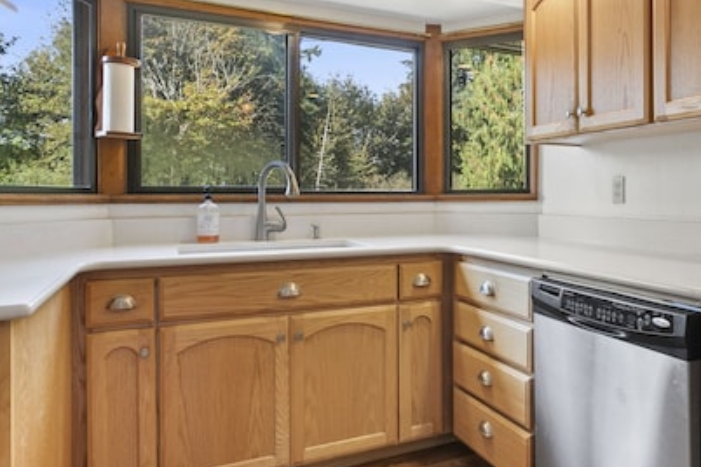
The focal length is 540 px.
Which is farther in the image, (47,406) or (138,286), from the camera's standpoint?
(138,286)

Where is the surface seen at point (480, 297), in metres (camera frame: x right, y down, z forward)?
(0.51, 0.24, 2.04)

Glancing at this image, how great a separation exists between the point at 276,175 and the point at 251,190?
14cm

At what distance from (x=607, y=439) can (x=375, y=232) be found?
159 centimetres

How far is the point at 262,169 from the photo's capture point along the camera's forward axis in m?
2.59

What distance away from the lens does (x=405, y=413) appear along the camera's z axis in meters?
2.23

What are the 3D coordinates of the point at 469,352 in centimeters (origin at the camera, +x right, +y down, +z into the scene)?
(48, 47, 213)

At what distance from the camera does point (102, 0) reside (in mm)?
2395

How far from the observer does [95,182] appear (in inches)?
96.6

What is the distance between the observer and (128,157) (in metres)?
2.51

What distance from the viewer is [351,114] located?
2.83m

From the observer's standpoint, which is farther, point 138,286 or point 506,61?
point 506,61

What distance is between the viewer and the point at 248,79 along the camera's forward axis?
2664mm

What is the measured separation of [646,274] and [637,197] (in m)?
0.74

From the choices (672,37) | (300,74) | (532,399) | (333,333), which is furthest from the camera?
(300,74)

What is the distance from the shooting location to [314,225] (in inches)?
106

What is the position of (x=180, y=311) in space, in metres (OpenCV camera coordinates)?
(-0.56, 0.26, 1.97)

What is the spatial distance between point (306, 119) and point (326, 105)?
5.3 inches

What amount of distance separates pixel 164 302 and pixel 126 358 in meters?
0.21

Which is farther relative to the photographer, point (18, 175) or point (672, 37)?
point (18, 175)

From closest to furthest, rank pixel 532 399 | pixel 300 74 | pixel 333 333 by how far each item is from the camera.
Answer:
pixel 532 399 → pixel 333 333 → pixel 300 74

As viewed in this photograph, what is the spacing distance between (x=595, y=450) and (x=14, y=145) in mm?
2275

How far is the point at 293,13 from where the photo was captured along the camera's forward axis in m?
2.68
